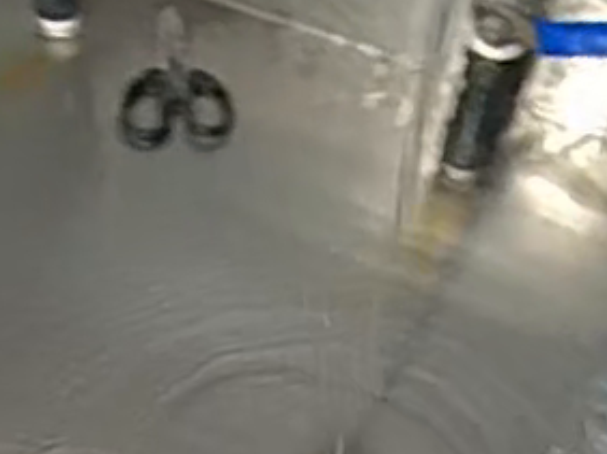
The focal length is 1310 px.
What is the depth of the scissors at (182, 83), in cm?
75.1
